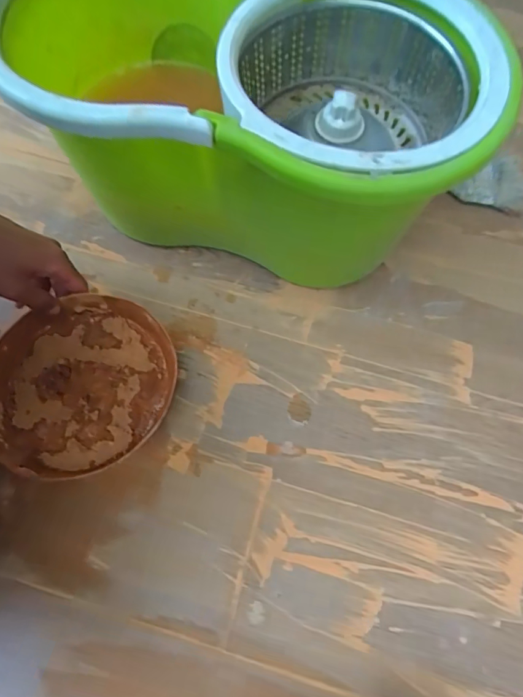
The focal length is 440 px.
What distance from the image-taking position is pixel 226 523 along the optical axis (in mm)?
443

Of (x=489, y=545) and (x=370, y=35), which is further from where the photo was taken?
(x=489, y=545)

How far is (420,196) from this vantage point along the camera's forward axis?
30.1 centimetres

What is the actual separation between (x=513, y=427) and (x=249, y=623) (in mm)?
333

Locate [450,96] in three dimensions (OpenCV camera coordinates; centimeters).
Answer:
(17.0, -22.8, 37.4)

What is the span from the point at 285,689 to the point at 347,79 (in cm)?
59.4

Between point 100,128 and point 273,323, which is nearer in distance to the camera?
point 100,128

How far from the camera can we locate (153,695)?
40.4cm

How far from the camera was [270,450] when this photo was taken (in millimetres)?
463

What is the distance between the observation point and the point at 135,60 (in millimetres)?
472

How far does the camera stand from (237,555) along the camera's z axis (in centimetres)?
43.4

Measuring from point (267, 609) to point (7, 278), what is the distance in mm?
382

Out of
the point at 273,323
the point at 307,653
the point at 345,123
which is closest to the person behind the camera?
the point at 345,123

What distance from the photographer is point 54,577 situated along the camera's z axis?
1.393ft

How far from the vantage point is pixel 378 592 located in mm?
430

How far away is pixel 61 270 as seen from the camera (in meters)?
0.420

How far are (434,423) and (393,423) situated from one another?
45mm

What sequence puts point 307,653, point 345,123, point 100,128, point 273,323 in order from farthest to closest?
point 273,323, point 307,653, point 345,123, point 100,128

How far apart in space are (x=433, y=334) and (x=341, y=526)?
0.235 meters

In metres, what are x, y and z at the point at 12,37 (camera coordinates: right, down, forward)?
(-0.243, -0.304, 0.403)

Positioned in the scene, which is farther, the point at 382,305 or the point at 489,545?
the point at 382,305

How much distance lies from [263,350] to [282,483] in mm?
141

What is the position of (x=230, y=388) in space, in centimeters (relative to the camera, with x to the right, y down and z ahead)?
(-3.4, 4.1, 48.2)
